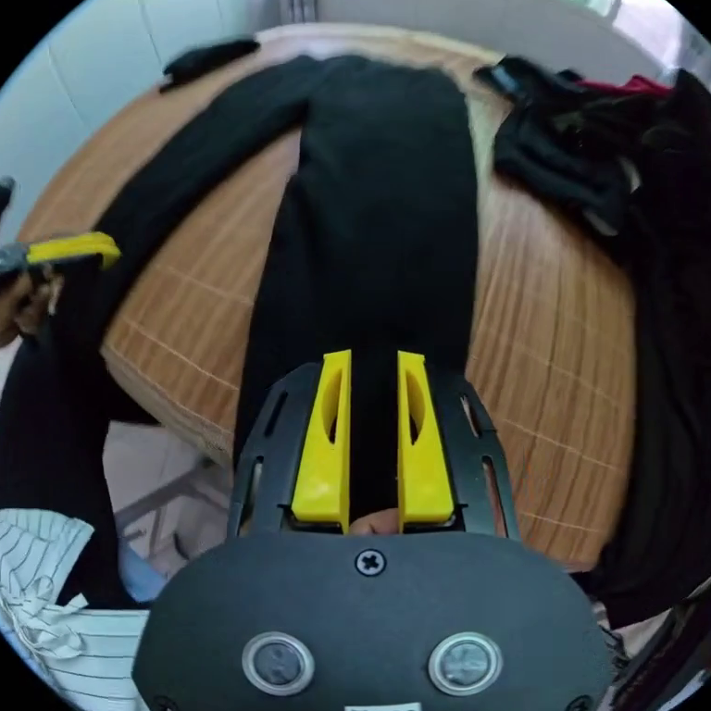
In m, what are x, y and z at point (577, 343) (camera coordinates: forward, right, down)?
(0.221, 0.243, -0.017)

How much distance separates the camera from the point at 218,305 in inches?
9.09

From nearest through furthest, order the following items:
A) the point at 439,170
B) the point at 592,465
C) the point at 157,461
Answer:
the point at 592,465
the point at 439,170
the point at 157,461

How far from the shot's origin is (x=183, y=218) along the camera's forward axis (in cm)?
26.8

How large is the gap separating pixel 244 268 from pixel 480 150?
0.394m

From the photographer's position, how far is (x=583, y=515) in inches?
6.57

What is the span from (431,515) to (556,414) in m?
0.227

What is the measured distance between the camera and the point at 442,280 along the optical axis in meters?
0.232

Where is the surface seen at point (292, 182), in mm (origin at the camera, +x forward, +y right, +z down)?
(259, -76, -197)

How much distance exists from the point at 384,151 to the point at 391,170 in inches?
1.84

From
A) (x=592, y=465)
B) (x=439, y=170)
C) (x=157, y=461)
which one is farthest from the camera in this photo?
(x=157, y=461)

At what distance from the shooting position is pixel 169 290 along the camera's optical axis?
238mm

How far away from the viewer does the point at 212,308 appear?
23.0 centimetres

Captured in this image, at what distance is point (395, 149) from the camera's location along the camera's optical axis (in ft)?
0.933

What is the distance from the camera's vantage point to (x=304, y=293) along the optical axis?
223 mm

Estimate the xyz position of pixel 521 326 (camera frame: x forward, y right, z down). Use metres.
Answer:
(0.226, 0.165, -0.031)

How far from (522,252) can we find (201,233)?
0.376 metres

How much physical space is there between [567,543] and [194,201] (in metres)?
0.587

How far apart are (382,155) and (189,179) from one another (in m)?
0.257

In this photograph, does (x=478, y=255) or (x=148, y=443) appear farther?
(x=148, y=443)

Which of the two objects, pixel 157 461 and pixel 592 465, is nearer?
pixel 592 465

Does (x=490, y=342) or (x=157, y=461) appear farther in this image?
(x=157, y=461)

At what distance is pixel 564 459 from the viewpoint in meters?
0.186
